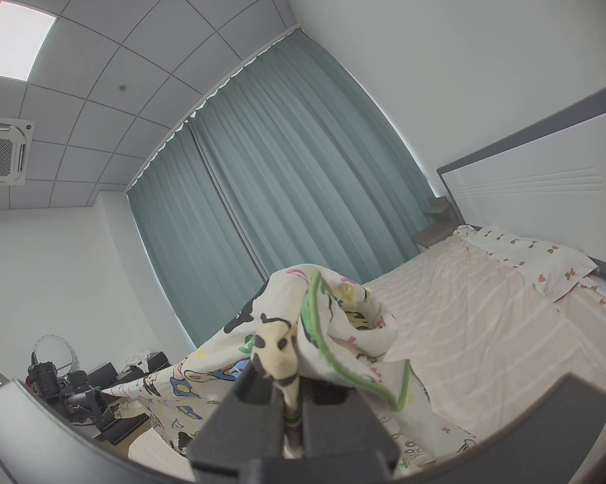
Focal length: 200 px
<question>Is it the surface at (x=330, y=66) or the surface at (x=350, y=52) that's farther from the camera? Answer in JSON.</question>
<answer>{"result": "surface at (x=330, y=66)"}</answer>
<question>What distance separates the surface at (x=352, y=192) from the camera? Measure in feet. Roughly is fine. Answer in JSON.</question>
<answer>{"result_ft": 5}</answer>
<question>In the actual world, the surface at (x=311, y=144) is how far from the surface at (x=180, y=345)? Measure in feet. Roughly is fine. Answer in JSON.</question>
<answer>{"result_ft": 10}</answer>
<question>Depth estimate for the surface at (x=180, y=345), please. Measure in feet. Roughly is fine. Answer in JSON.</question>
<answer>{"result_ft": 7}</answer>
